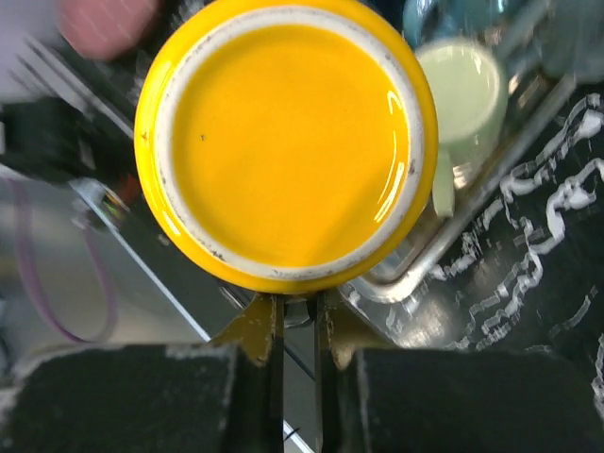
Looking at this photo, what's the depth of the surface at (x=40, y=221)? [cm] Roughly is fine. 57
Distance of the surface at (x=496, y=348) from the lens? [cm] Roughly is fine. 3
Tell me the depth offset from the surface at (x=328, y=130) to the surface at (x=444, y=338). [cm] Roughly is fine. 25
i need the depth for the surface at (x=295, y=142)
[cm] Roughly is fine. 10
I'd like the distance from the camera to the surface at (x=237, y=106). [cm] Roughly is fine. 9
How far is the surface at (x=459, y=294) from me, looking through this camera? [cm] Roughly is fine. 34
